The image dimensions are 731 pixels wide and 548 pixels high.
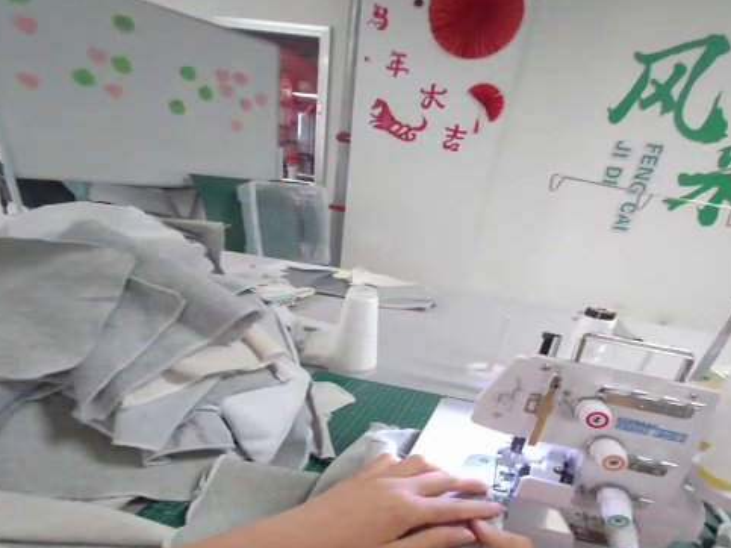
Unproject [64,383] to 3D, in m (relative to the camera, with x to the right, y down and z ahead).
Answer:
(-0.289, 0.143, 0.490)

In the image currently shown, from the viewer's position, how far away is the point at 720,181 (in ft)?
8.95

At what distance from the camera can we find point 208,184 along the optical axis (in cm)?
312.0

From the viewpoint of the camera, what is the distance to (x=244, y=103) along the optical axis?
3.14m

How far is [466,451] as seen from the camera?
36.7 centimetres

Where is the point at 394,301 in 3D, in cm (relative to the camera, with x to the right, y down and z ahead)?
(6.9, 8.6, 114.6)

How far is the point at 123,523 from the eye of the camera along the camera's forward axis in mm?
375

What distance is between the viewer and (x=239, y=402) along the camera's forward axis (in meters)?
0.52

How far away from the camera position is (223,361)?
54.4cm

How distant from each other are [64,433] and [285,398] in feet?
0.70

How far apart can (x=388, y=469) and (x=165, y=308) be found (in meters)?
0.35

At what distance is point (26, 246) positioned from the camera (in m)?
0.54

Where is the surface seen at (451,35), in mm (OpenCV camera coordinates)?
(437, -1428, 2598)

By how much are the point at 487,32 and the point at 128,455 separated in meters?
2.83

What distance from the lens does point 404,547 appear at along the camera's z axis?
0.775 feet
